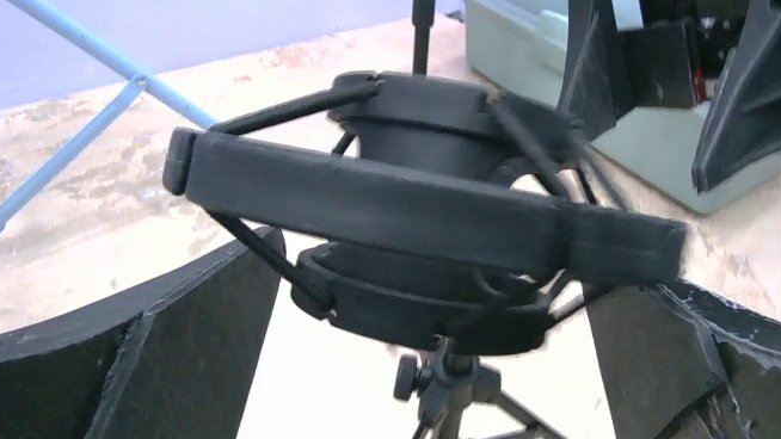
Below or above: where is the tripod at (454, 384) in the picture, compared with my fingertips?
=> below
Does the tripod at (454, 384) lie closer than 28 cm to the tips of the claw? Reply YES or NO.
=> YES
